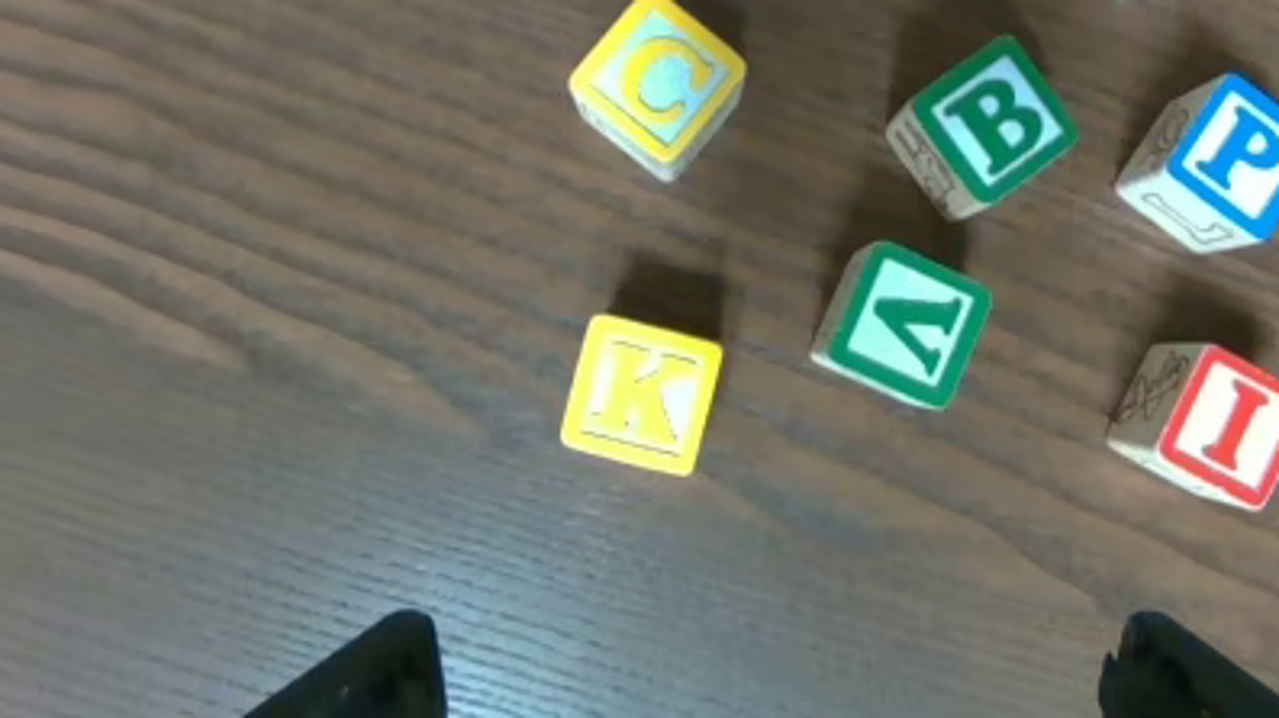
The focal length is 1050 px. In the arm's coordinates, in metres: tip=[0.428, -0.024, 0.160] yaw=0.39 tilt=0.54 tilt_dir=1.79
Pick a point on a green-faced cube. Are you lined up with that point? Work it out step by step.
Green-faced cube: at (906, 313)
Going straight down, the gripper lands at: (693, 490)
Error right in the image ~ 0.046 m
Error up in the image ~ 0.043 m
Image right, in the arm's axes = (cos(yaw), sin(yaw)) = (cos(0.39), sin(0.39)) = (0.925, 0.380)
Image up, in the arm's axes = (-sin(yaw), cos(yaw)) = (-0.380, 0.925)
Move = error right * image right + error up * image up = 0.046 * (0.925, 0.380) + 0.043 * (-0.380, 0.925) = (0.026, 0.057) m
Goal = tip + move = (0.428, -0.024) + (0.026, 0.057) = (0.454, 0.033) m
Distance to move = sqrt(0.026**2 + 0.057**2) = 0.063 m
Lined up (within 0.02 m)? 0.063 >= 0.02, so no
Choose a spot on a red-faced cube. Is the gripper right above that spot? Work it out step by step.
Red-faced cube: at (1206, 420)
Going straight down, the gripper lands at: (693, 490)
Error right in the image ~ 0.116 m
Error up in the image ~ 0.020 m
Image right, in the arm's axes = (cos(yaw), sin(yaw)) = (cos(0.39), sin(0.39)) = (0.925, 0.380)
Image up, in the arm's axes = (-sin(yaw), cos(yaw)) = (-0.380, 0.925)
Move = error right * image right + error up * image up = 0.116 * (0.925, 0.380) + 0.020 * (-0.380, 0.925) = (0.100, 0.063) m
Goal = tip + move = (0.428, -0.024) + (0.100, 0.063) = (0.528, 0.039) m
Distance to move = sqrt(0.100**2 + 0.063**2) = 0.118 m
Lined up (within 0.02 m)? 0.118 >= 0.02, so no
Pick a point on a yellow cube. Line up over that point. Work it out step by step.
Yellow cube: at (655, 82)
Going straight down, the gripper lands at: (693, 490)
Error right in the image ~ -0.011 m
Error up in the image ~ 0.093 m
Image right, in the arm's axes = (cos(yaw), sin(yaw)) = (cos(0.39), sin(0.39)) = (0.925, 0.380)
Image up, in the arm's axes = (-sin(yaw), cos(yaw)) = (-0.380, 0.925)
Move = error right * image right + error up * image up = -0.011 * (0.925, 0.380) + 0.093 * (-0.380, 0.925) = (-0.046, 0.082) m
Goal = tip + move = (0.428, -0.024) + (-0.046, 0.082) = (0.382, 0.058) m
Distance to move = sqrt((-0.046)**2 + 0.082**2) = 0.094 m
Lined up before moving (within 0.02 m)? 0.094 >= 0.02, so no
